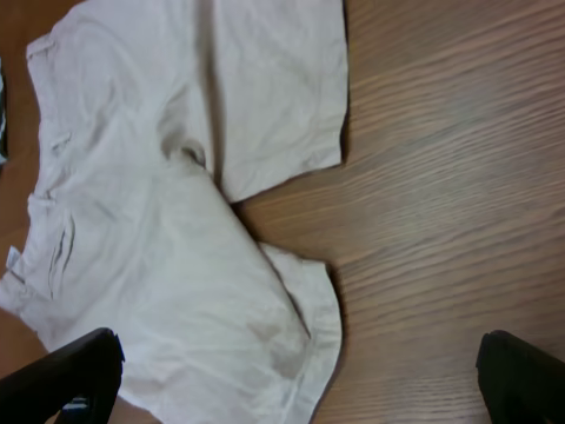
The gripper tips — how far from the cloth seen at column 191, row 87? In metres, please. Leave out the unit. 0.419
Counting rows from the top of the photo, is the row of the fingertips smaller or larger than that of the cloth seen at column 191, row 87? larger
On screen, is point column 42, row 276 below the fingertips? no
